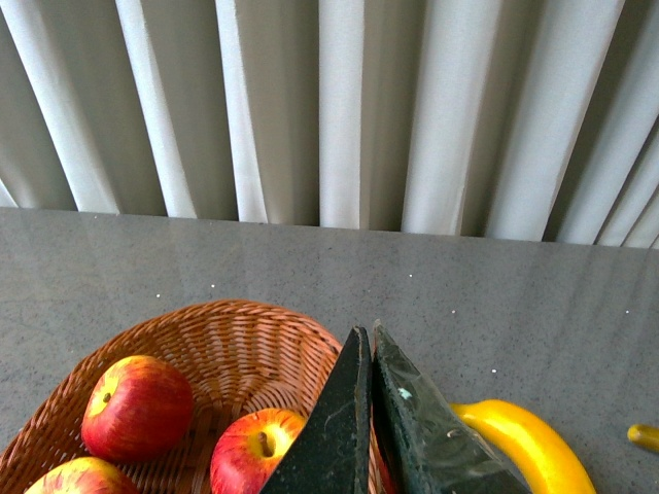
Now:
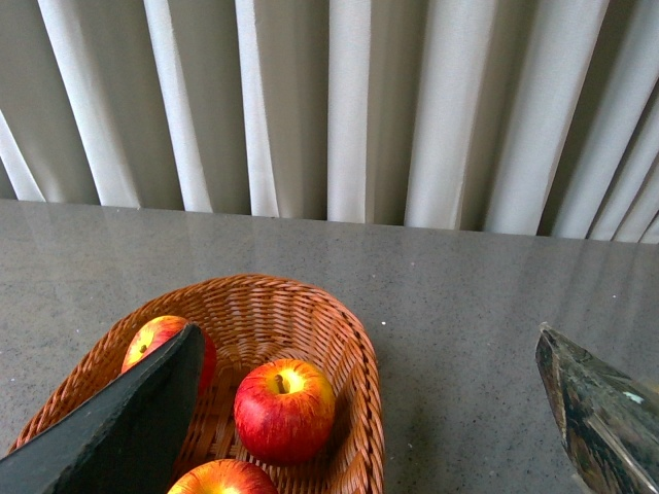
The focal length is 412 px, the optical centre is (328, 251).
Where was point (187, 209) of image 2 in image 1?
[170, 215]
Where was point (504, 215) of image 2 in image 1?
[507, 219]
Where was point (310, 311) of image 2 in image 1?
[298, 342]
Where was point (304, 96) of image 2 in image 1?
[292, 94]
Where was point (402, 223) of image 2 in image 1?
[399, 229]
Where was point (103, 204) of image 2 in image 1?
[80, 209]
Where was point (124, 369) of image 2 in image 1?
[85, 422]
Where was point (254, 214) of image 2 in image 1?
[242, 220]
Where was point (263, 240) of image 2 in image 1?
[250, 250]
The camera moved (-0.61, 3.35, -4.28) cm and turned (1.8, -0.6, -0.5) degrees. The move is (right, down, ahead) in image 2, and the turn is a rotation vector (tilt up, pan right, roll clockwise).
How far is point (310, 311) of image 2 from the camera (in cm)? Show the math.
Same point in image 1: (298, 342)
Lens distortion: small
Without the rotation = (298, 342) rotated by (-1.8, 0.6, 0.5) degrees = (301, 355)
Parallax in y = 355 - 311 = 44 px
Pixels from centre = 355 - 251 = 104 px
Depth = (focal length * move down - pixels from centre * move ahead) / parallax = (412 * 3.35 - 104 * (-4.28)) / 44 = (1380.2 - (-445.12)) / 44 = 1825.32 / 44 = 41.5 cm
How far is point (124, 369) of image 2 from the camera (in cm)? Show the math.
Same point in image 1: (85, 422)
Lens distortion: small
Without the rotation = (85, 422) rotated by (-1.8, 0.6, 0.5) degrees = (86, 434)
Parallax in y = 434 - 369 = 65 px
Pixels from centre = 434 - 251 = 183 px
Depth = (focal length * move down - pixels from centre * move ahead) / parallax = (412 * 3.35 - 183 * (-4.28)) / 65 = (1380.2 - (-783.24)) / 65 = 2163.44 / 65 = 33.3 cm
